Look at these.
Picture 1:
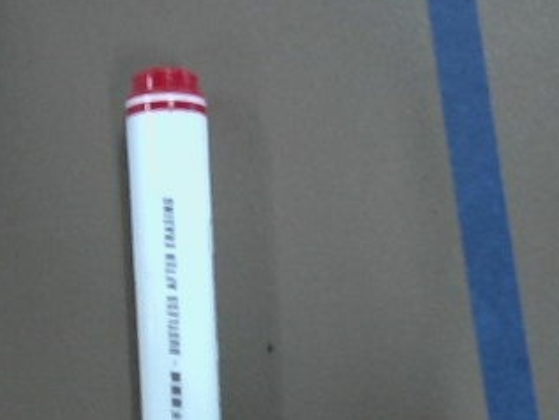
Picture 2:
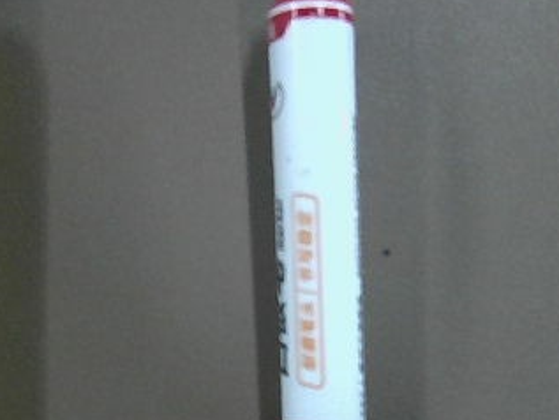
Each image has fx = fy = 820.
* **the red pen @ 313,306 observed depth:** 14.0 cm
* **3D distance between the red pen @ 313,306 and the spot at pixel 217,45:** 5.7 cm
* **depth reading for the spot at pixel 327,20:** 14.6 cm
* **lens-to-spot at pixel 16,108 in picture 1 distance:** 17.0 cm
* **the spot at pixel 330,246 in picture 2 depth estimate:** 14.1 cm
